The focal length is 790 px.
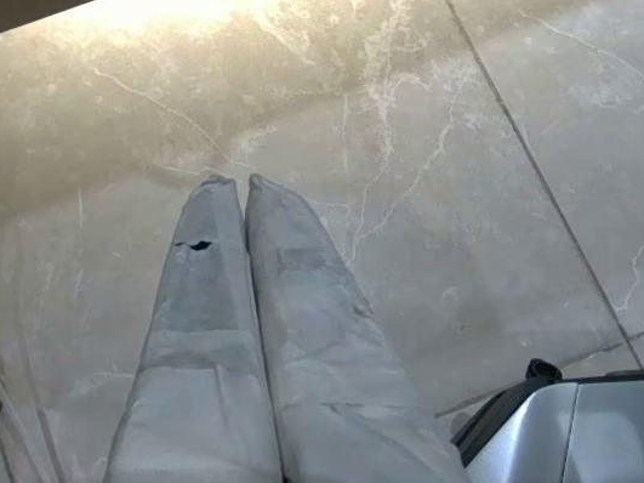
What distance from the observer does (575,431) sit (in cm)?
47.1

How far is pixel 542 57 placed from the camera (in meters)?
0.796

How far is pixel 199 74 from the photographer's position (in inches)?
28.80

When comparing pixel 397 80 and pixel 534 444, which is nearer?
pixel 534 444

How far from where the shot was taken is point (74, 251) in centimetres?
66.5

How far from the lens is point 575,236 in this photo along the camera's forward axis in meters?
0.752

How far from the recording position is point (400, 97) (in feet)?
2.492

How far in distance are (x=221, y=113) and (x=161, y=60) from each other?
3.05 inches

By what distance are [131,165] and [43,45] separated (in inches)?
5.82

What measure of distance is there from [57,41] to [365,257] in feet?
1.144

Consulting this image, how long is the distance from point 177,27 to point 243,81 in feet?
0.274

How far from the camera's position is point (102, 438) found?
0.593 meters

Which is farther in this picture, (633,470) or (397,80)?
(397,80)

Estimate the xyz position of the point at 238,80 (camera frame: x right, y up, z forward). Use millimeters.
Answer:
(-81, 151, 737)

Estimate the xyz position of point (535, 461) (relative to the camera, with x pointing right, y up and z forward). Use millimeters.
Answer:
(114, -122, 468)

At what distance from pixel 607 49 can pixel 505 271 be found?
0.247 meters

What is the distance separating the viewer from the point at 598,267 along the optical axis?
74.8 centimetres

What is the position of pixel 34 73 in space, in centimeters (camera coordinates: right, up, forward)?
(-26.8, 15.8, 70.3)

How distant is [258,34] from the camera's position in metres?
0.753

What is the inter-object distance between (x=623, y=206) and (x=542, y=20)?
7.62 inches
